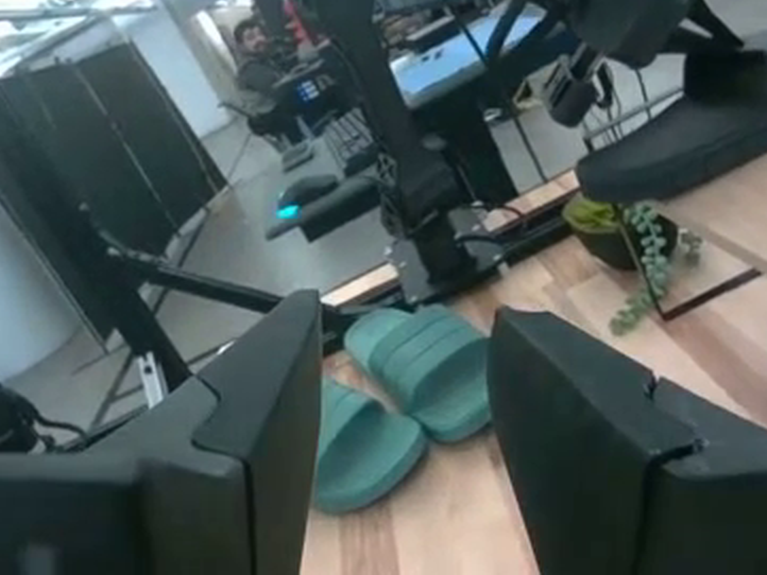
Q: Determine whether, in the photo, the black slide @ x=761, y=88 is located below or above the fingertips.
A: In the photo, the black slide @ x=761, y=88 is above the fingertips.
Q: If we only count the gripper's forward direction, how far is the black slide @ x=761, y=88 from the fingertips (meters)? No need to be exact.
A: Along the tool axis, the black slide @ x=761, y=88 sits beyond the tool tip by 0.36 meters.
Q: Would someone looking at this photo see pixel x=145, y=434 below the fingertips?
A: Yes.
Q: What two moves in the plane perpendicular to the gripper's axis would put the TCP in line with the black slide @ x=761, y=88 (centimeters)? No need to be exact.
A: To center the black slide @ x=761, y=88 on the tool axis, the gripper moves 27 centimeters right and 4 centimeters down.
